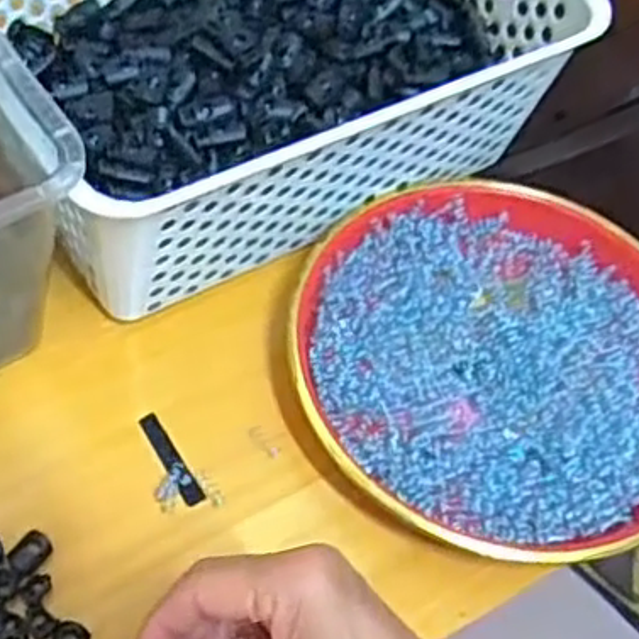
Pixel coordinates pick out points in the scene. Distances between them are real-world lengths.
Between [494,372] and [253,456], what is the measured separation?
0.135 meters

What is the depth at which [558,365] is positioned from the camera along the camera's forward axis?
51.9 centimetres

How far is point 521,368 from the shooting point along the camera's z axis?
20.26 inches

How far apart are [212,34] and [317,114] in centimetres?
7.0

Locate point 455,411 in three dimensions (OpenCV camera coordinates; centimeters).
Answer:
(6.9, 4.8, 49.9)

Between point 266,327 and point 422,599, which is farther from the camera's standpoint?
point 266,327

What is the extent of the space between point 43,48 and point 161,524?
0.891 feet

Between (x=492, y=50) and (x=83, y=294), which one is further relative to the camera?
(x=492, y=50)

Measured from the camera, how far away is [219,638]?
1.167 ft

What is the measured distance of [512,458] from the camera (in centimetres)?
48.7

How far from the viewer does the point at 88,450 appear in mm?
461

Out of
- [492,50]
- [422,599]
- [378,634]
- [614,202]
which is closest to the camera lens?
[378,634]

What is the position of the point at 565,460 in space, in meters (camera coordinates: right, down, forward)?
(0.121, 0.071, 0.489)

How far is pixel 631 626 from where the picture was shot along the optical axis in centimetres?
100.3

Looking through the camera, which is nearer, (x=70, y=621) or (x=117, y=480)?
(x=70, y=621)

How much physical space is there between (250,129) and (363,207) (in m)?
0.081

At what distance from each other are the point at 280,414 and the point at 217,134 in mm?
147

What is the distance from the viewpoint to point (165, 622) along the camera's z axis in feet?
1.083

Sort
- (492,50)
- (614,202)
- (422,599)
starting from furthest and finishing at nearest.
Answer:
(614,202) → (492,50) → (422,599)

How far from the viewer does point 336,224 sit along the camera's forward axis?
53.7 centimetres

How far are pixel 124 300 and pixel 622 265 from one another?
0.928 feet

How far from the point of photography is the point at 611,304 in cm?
54.6

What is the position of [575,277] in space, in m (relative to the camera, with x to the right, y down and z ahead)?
(0.140, -0.022, 0.555)
